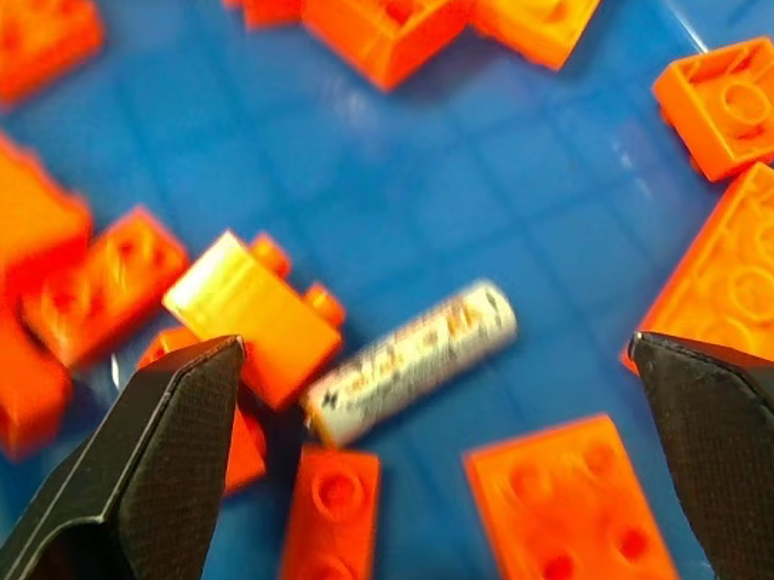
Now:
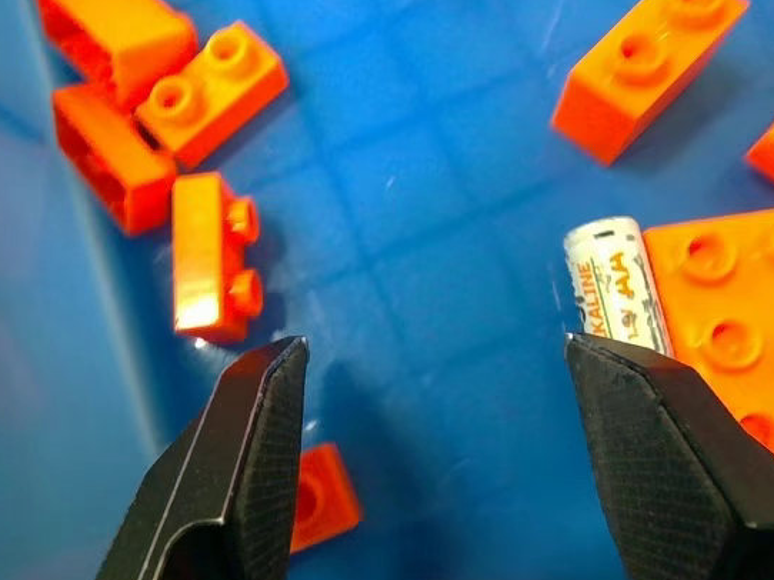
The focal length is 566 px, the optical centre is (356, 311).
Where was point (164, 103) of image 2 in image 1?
[58, 305]
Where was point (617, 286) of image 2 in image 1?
moved
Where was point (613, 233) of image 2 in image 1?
moved
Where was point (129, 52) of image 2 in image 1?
[16, 249]
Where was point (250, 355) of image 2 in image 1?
on the gripper
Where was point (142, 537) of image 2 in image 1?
on the gripper
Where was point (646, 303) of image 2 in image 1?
moved
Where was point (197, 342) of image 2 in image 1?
hidden
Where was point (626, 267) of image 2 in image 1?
moved
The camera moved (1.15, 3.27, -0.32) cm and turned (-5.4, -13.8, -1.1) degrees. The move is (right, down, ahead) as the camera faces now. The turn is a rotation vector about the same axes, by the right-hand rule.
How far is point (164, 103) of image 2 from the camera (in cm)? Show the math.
In image 1: (58, 305)
Lens distortion: small
With the camera's turn undone = (58, 305) rotated by (5.4, 13.8, 1.1) degrees = (215, 250)
Disparity in y = 250 - 103 = 147 px
Pixels from centre = 250 - 311 = -61 px
Depth = (focal length · move down - pixels from centre · move ahead) / disparity = (566 · 3.27 - (-61) · (-0.32)) / 147 = (1850.82 - 19.52) / 147 = 1831.3 / 147 = 12.5 cm
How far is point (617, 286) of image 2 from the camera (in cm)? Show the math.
In image 1: it moved, so can't triangulate
Estimated depth ≈ 10.5 cm
